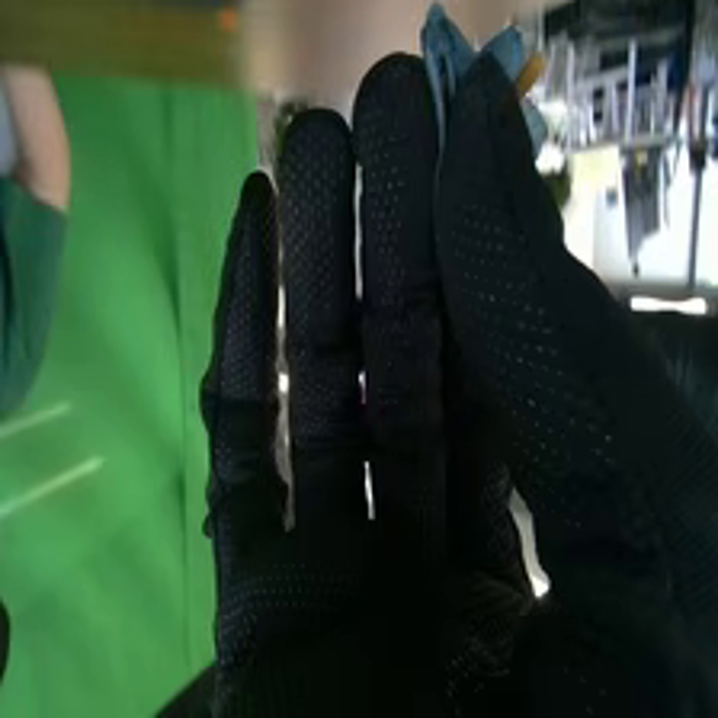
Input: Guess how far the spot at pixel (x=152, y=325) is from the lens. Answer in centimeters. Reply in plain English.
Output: From where the picture was taken, the spot at pixel (x=152, y=325) is about 116 cm away.
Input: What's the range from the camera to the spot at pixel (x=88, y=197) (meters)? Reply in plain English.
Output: Relative to the camera, the spot at pixel (x=88, y=197) sits at a depth of 1.03 m.
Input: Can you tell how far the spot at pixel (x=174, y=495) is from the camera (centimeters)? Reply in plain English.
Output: The camera is separated from the spot at pixel (x=174, y=495) by 126 cm.
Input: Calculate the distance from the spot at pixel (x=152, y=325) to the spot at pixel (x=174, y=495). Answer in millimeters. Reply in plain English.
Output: The spot at pixel (x=152, y=325) and the spot at pixel (x=174, y=495) sit about 343 mm from each other.
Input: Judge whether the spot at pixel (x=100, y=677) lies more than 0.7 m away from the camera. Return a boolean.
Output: true
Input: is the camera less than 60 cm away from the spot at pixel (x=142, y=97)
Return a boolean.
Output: false
